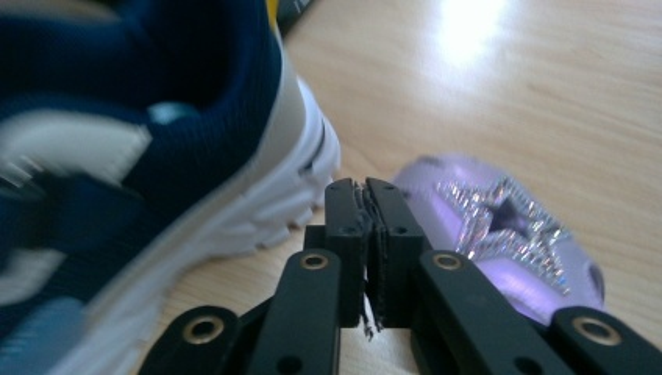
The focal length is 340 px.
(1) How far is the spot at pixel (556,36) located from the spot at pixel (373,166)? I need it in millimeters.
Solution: 198 millimeters
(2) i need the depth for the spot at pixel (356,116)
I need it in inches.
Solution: 8.0 inches
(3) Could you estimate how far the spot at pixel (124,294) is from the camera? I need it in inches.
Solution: 4.4 inches
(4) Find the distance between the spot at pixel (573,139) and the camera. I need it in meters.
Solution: 0.203 meters
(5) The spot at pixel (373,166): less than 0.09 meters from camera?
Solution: nope
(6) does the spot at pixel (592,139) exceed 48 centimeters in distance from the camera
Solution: nope
